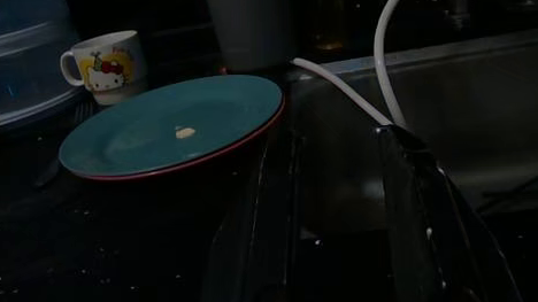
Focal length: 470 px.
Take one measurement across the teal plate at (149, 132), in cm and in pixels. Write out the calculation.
Physical span ≈ 21.6 cm
Endpoints: (58, 160), (282, 93)
Span in pixels = sqrt((282 - 58)^2 + (160 - 93)^2) = 234 px
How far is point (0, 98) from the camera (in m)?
0.602
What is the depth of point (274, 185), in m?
0.082
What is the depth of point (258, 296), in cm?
6.2
